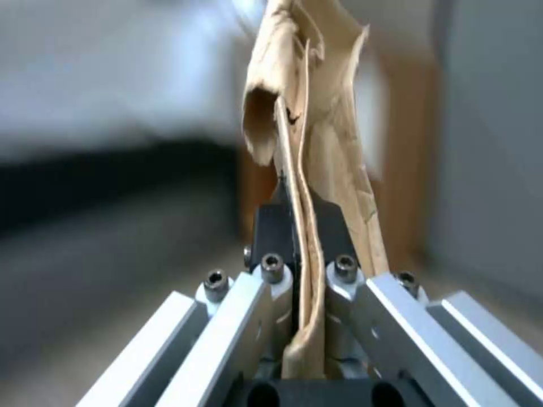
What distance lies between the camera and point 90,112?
0.475 metres

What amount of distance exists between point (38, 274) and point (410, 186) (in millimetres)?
648

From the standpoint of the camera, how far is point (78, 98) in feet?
1.506

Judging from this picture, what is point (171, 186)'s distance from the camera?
0.612 metres

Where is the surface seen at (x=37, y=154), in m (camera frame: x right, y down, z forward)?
(-0.371, -0.058, 0.436)

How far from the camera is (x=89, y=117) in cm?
47.6

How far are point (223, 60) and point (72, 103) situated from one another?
31.1 cm

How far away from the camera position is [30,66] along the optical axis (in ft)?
1.331

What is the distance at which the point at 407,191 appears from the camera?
47.6 cm

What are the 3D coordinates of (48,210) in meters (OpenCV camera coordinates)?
(-0.375, 0.010, 0.463)

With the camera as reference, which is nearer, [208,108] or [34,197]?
[34,197]

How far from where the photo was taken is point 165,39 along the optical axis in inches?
21.38

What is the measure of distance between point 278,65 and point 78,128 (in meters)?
0.469

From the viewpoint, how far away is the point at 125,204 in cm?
54.8

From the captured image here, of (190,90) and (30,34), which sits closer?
(30,34)

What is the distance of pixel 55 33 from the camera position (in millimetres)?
417

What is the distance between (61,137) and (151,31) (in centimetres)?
21.3

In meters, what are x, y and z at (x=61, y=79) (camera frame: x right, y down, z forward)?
(-0.333, -0.148, 0.437)

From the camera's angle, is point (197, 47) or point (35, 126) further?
point (197, 47)

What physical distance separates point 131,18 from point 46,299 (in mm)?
403

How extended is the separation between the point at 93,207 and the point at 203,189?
0.777ft
